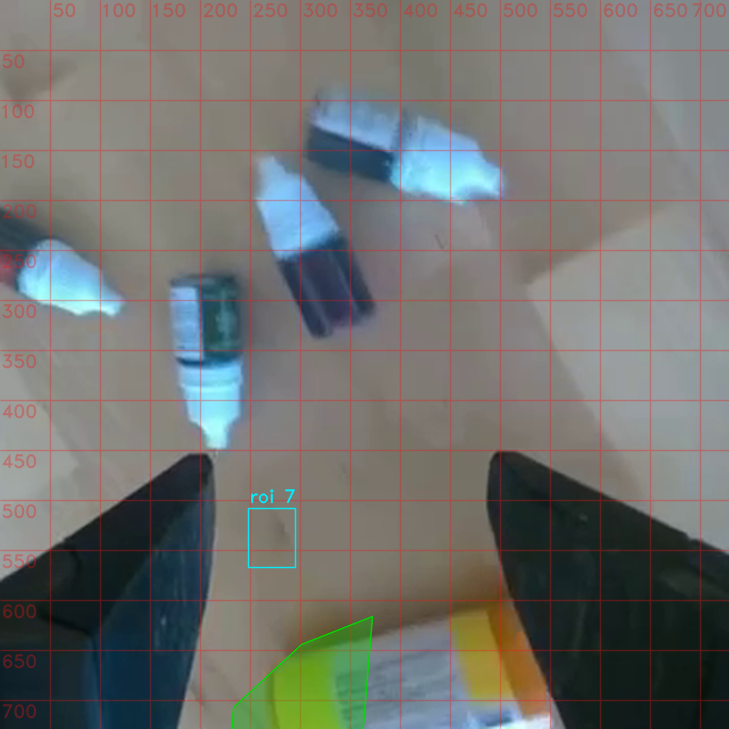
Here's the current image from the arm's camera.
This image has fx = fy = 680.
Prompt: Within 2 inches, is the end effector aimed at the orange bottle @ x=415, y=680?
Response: No.

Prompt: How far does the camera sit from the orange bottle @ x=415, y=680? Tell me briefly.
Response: 7.0 inches.

